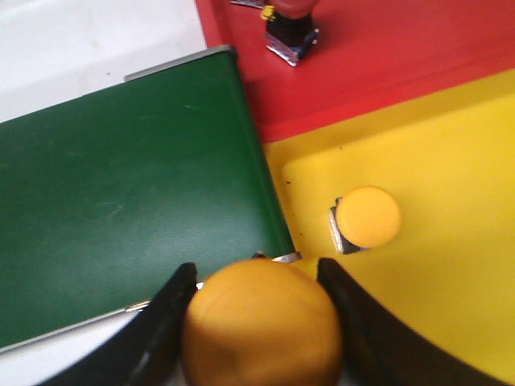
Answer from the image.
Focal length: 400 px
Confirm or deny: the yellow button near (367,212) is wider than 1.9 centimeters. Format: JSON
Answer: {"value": true}
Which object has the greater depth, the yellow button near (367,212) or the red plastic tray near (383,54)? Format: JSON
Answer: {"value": "red plastic tray"}
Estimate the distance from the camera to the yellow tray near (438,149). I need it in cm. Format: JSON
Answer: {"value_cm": 32.2}
